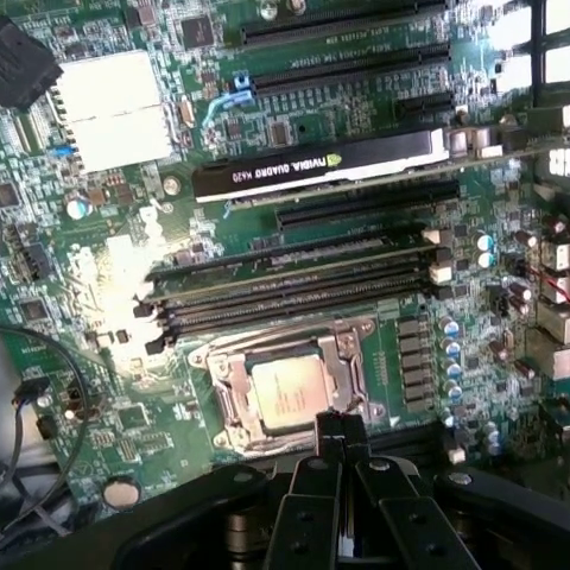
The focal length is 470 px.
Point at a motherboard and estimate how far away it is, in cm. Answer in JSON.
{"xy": [133, 159], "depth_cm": 20.7}
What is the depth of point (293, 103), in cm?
21.4
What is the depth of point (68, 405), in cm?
24.8
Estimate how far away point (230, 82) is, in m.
0.209
